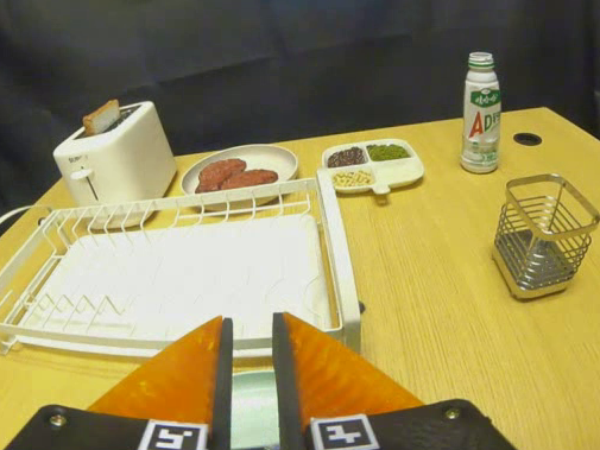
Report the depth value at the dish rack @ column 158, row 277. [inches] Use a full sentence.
In this image, the depth of the dish rack @ column 158, row 277 is roughly 17.3 in.
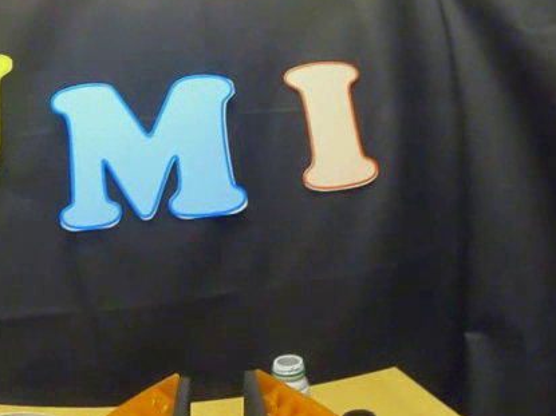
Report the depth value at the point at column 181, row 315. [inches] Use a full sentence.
In this image, the depth of the point at column 181, row 315 is roughly 30.2 in.
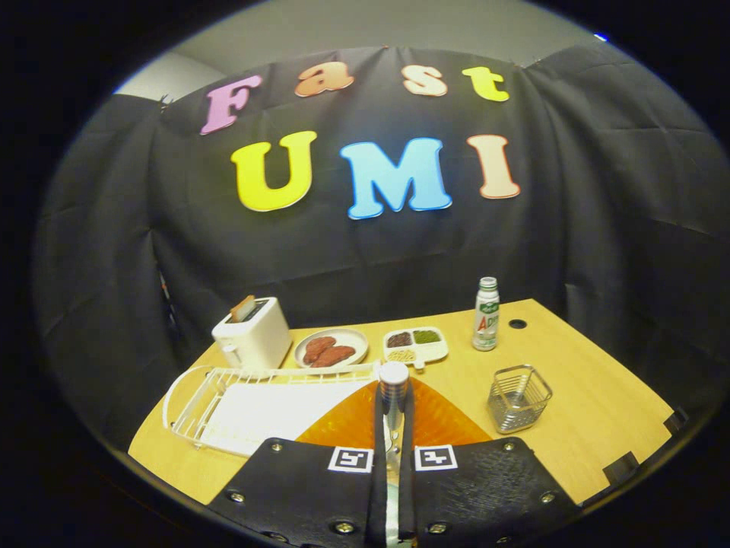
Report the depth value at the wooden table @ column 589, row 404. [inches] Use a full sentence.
In this image, the depth of the wooden table @ column 589, row 404 is roughly 9.0 in.
